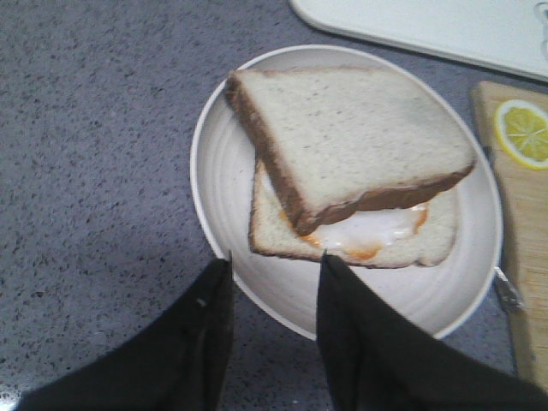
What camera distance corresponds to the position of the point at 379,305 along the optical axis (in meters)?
0.087

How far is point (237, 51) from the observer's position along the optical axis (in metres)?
0.303

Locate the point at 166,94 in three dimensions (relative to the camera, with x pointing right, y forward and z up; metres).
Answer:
(-0.070, 0.274, 0.061)

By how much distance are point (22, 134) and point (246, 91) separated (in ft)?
0.422

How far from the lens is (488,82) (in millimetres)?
339

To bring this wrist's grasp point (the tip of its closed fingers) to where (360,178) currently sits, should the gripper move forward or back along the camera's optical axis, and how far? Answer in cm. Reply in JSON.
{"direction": "forward", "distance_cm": 10.7}

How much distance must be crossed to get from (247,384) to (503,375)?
18.6cm

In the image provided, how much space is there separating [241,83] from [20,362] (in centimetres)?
18.2

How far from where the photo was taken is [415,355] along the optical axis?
67 millimetres

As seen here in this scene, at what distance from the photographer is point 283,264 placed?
0.251 m

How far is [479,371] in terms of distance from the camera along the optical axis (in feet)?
0.203

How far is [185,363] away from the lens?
63mm

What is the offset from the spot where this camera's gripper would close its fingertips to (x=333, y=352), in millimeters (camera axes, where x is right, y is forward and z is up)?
(14, -19, -5)

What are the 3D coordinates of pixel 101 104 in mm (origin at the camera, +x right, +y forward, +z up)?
(-106, 260, 51)

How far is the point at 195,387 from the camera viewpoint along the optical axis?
0.204 feet

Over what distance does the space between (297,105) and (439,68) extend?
0.167 meters

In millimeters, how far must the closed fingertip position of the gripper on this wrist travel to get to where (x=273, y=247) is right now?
121

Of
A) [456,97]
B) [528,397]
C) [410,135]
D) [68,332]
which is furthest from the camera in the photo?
[456,97]

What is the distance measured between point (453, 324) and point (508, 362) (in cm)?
6.6

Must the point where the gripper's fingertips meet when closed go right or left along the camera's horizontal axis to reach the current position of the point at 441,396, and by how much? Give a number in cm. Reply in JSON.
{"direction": "right", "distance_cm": 2.1}

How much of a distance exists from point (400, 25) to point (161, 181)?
9.47 inches

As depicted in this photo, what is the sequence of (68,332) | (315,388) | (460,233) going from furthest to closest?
(460,233)
(315,388)
(68,332)

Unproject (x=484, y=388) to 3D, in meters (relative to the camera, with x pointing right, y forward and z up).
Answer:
(0.027, 0.056, -0.026)

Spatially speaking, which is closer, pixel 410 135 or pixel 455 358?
pixel 455 358

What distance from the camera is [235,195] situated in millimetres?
257

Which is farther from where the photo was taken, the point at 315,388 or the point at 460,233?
the point at 460,233

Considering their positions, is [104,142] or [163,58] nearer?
[104,142]
